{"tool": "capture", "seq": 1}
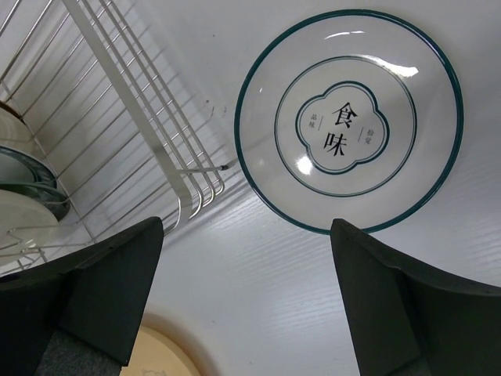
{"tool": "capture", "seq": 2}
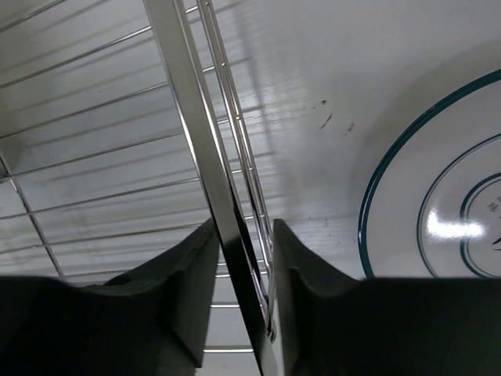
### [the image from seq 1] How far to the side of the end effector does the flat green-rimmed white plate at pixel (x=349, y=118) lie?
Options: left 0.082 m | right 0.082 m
right 0.082 m

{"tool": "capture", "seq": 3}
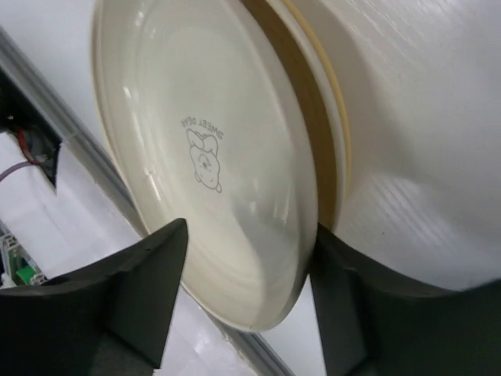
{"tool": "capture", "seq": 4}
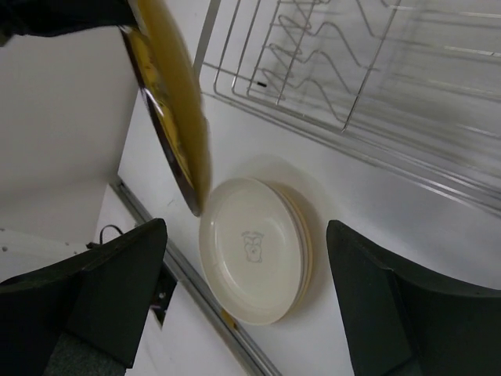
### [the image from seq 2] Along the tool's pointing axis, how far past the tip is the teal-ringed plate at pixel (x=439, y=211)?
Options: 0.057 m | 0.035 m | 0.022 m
0.022 m

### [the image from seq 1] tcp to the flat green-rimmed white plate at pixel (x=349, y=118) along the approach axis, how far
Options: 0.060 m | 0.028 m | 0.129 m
0.129 m

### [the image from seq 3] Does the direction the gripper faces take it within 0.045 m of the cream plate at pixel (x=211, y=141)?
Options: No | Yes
Yes

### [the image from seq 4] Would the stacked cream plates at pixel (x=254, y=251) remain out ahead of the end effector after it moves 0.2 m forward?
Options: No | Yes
No

